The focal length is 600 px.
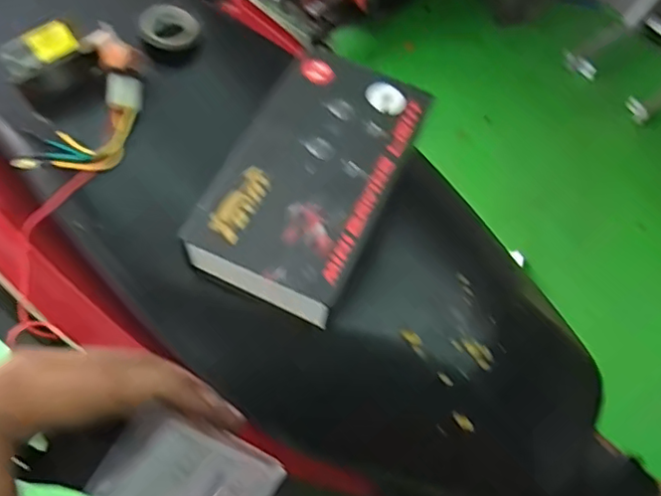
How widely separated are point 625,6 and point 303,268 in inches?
76.68

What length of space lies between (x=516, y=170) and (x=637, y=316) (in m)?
0.572

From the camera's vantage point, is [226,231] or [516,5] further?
[516,5]

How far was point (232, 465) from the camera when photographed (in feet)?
1.083

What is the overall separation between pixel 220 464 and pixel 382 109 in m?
0.324

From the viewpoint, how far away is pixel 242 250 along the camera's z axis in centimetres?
43.9

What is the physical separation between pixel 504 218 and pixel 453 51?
0.571 metres

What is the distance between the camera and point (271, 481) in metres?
0.377

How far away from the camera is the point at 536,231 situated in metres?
1.769

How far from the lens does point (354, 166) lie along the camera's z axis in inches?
19.13

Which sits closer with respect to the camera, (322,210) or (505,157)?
(322,210)

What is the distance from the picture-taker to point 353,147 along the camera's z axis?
0.493 m

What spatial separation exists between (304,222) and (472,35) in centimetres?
167.9

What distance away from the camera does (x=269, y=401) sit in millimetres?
608

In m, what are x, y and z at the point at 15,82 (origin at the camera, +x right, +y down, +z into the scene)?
(-0.255, -0.133, 0.484)

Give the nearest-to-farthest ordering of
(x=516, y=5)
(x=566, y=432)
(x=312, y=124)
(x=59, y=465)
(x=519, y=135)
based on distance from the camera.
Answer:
(x=59, y=465), (x=312, y=124), (x=566, y=432), (x=516, y=5), (x=519, y=135)

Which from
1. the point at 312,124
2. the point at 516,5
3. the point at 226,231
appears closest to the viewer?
the point at 226,231

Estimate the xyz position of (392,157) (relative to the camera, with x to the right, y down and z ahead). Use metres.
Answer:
(0.050, -0.074, 0.489)

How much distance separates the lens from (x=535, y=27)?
1949 mm

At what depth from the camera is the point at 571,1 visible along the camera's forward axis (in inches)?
77.37

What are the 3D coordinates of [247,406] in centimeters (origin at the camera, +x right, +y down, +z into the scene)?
(-8.5, 16.1, 60.9)

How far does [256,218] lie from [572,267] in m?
1.430
